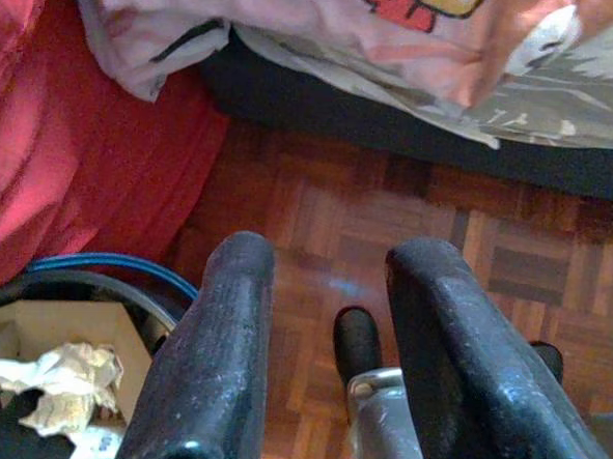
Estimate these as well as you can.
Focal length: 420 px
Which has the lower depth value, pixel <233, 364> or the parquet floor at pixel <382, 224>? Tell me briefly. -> Of pixel <233, 364> and the parquet floor at pixel <382, 224>, nearest the camera position is pixel <233, 364>.
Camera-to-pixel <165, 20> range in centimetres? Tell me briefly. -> The z-distance from the camera to pixel <165, 20> is 30.6 cm.
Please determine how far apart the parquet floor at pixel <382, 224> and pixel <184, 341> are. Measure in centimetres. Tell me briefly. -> Between the parquet floor at pixel <382, 224> and pixel <184, 341>, the distance is 63.6 cm.
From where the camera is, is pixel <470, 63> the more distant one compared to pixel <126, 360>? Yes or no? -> no
